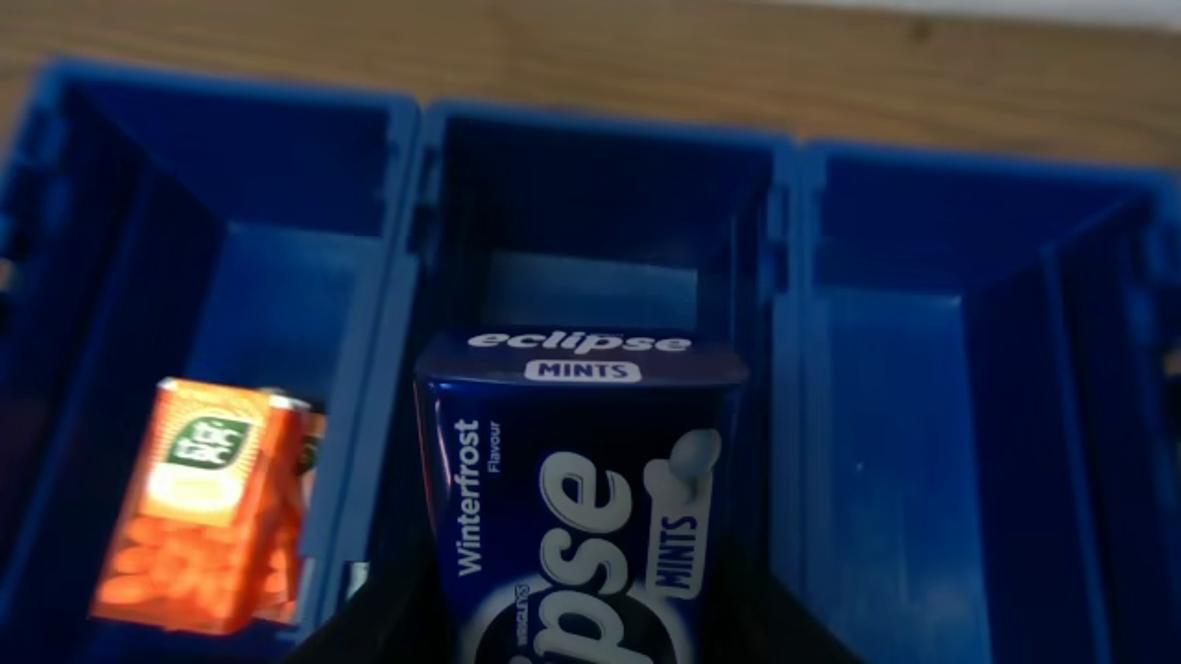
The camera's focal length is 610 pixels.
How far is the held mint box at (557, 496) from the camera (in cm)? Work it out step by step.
True size ≈ 3.2 cm
Edges: (429, 496), (715, 496)
Size in the image = 715 − 429 = 286 px
Distance = focal length × true size ÷ size in the image = 610 × 3.2 ÷ 286 = 6.8 cm
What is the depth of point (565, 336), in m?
0.08
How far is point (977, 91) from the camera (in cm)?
26.8
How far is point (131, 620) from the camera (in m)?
0.16
